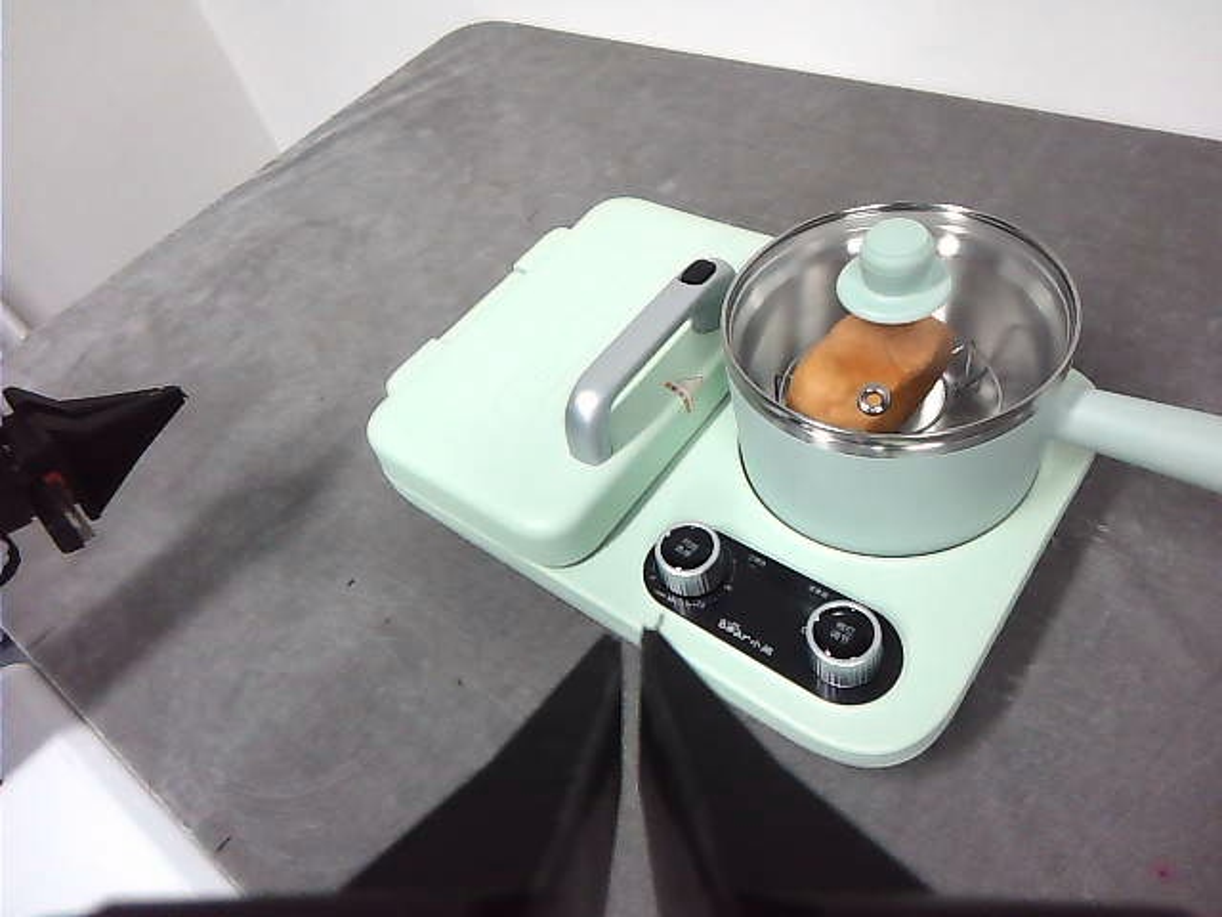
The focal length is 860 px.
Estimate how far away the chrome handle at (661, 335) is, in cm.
48.7
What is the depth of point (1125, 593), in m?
0.446
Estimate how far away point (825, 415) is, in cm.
38.9
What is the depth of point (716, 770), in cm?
8.4
